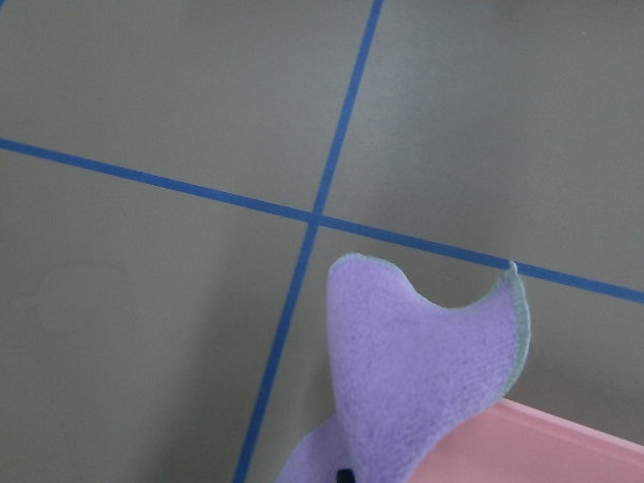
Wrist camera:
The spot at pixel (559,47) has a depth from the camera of 47.2 cm.
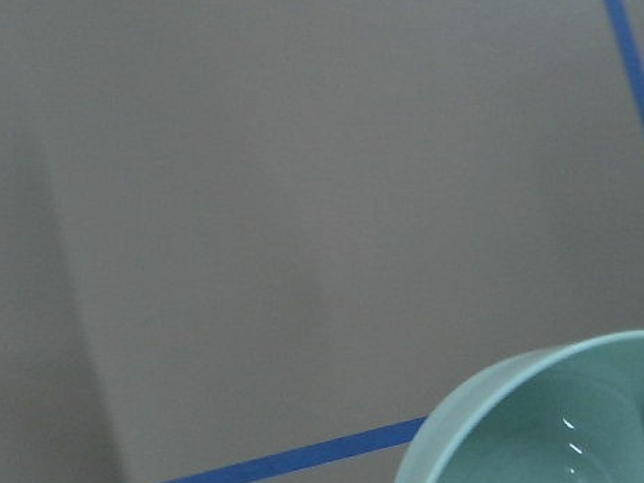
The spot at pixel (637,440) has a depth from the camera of 20.3 cm.
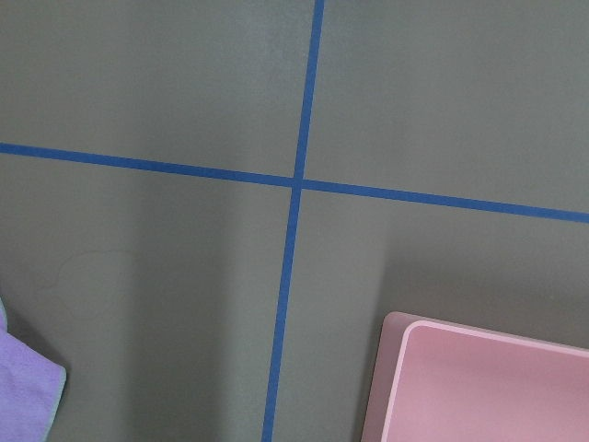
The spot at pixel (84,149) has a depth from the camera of 43.3 cm.
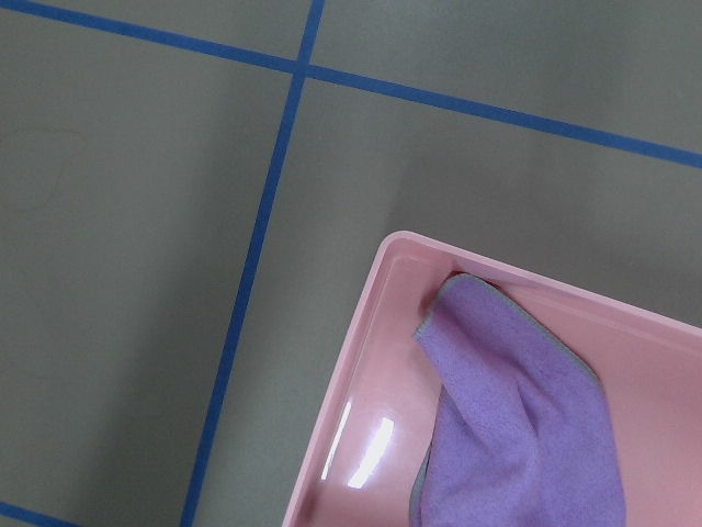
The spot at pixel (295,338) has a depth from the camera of 39.4 cm.
